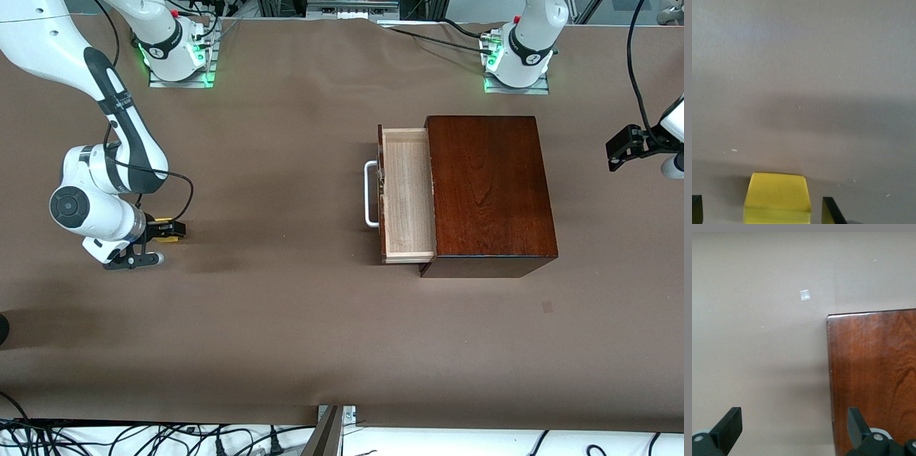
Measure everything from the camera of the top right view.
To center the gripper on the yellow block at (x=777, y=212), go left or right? Right.
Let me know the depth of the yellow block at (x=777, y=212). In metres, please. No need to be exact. 0.14 m.
